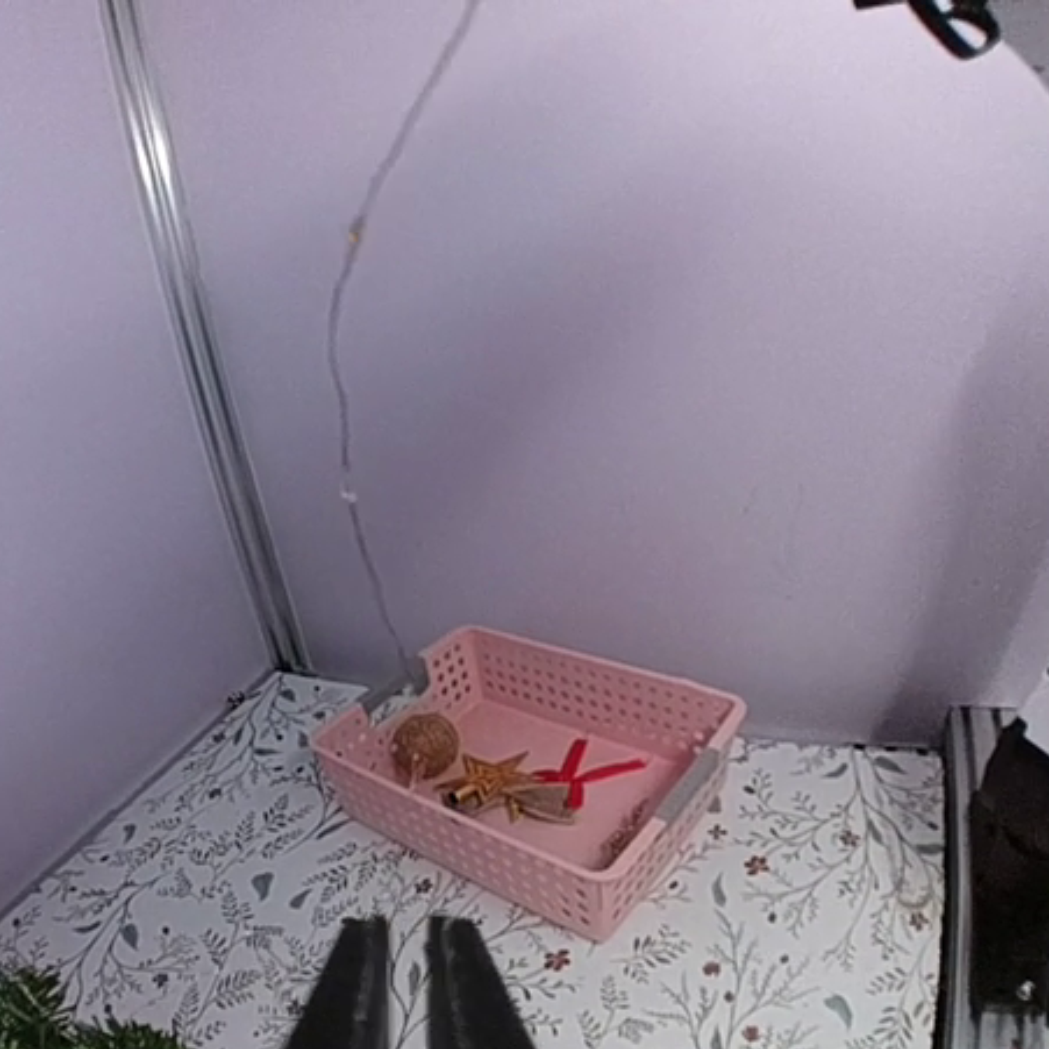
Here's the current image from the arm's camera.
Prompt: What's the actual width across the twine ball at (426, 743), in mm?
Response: approximately 59 mm

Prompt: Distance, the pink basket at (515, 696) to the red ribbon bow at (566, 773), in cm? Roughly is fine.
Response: approximately 11 cm

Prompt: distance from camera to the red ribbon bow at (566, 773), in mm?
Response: approximately 645 mm

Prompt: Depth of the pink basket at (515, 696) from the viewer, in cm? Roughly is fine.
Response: approximately 74 cm

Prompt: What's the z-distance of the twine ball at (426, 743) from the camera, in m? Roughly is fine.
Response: approximately 0.67 m

